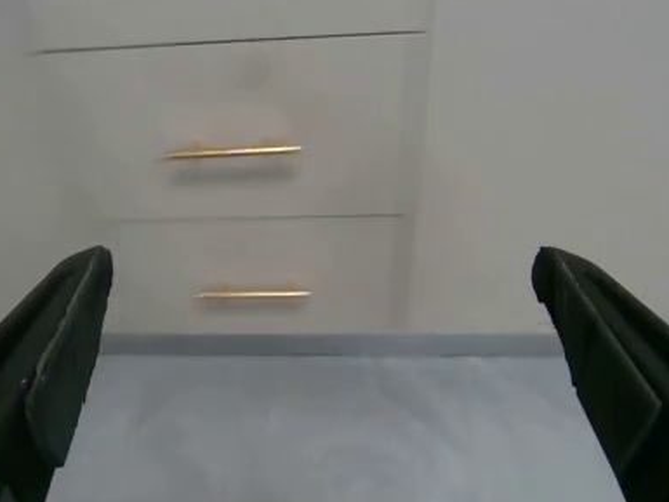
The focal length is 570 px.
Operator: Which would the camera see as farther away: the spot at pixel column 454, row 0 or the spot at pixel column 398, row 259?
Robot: the spot at pixel column 398, row 259
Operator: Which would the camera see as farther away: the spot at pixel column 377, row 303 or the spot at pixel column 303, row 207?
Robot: the spot at pixel column 377, row 303
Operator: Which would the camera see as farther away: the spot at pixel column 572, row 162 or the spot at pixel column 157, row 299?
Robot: the spot at pixel column 157, row 299
